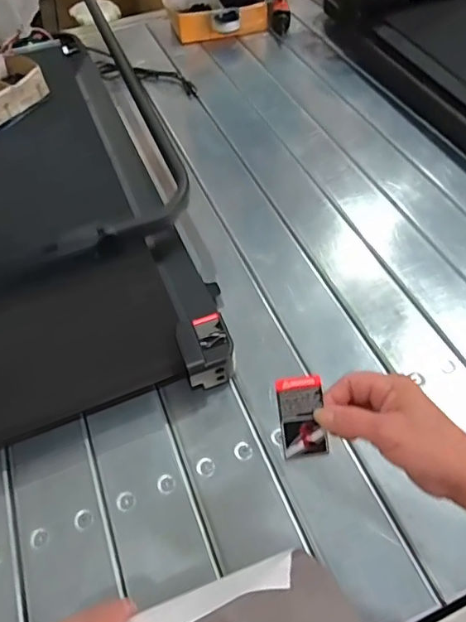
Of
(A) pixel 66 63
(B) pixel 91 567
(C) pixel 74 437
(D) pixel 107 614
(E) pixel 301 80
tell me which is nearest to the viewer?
(D) pixel 107 614

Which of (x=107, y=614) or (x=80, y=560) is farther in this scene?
(x=80, y=560)

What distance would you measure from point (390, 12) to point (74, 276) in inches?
42.40

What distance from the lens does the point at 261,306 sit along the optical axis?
2.597 ft

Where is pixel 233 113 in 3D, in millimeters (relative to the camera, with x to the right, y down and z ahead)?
(2, -472, 1186)

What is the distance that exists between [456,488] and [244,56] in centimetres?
127.2

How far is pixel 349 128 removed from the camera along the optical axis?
117.0 cm

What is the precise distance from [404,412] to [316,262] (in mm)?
522

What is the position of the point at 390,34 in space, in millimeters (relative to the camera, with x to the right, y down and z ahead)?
(376, -661, 1169)

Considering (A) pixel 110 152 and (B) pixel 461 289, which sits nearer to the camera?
(B) pixel 461 289

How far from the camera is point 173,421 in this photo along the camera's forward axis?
67.5 centimetres

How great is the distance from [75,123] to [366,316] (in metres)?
0.680

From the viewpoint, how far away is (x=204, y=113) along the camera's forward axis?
1.170m

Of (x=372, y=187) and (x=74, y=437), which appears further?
(x=372, y=187)

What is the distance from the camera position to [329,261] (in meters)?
0.857

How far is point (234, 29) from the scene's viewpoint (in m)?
1.319

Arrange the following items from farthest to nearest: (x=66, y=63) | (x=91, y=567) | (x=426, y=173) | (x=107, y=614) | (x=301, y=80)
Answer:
(x=301, y=80), (x=66, y=63), (x=426, y=173), (x=91, y=567), (x=107, y=614)

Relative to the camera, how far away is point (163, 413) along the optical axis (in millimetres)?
684

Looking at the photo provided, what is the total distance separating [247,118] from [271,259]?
479mm

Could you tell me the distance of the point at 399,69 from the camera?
1154mm

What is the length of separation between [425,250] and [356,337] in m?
0.234

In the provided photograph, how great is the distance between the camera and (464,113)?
0.992m

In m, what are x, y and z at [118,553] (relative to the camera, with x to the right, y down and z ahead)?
(-0.127, 0.270, 0.589)
